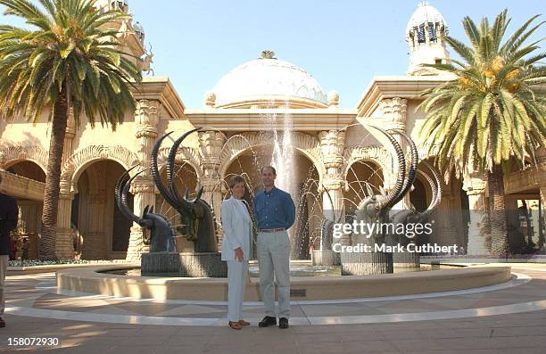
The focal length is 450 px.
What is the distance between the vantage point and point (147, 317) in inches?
197

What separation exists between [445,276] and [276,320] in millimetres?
3639

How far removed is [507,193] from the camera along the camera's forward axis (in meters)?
25.0

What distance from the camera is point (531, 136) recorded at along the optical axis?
746 inches

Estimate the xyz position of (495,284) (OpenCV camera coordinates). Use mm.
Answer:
(4098, 1987, 8211)

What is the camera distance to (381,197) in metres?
8.88

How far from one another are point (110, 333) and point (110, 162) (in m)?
26.3

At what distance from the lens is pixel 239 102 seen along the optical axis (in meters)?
30.6

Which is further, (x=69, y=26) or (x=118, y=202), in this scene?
(x=69, y=26)

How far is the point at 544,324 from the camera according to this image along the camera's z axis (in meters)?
4.41

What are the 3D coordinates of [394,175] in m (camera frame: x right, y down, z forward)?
(6.17, -0.09, 22.59)

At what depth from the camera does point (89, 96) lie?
1862 cm

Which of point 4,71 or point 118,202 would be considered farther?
point 4,71

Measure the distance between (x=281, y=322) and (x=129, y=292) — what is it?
3.23 metres

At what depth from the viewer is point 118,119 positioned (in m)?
20.8

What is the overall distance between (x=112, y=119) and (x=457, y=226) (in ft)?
67.1

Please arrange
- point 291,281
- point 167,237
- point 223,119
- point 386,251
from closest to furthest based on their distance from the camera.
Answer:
point 291,281
point 386,251
point 167,237
point 223,119

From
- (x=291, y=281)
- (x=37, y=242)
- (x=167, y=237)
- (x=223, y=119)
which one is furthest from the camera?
(x=37, y=242)

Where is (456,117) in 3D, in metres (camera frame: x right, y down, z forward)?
(7.67, -2.50, 18.67)

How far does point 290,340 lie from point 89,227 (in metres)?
26.0

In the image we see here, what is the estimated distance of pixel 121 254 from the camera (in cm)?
2728

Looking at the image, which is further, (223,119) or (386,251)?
(223,119)

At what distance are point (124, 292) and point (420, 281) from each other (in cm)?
447
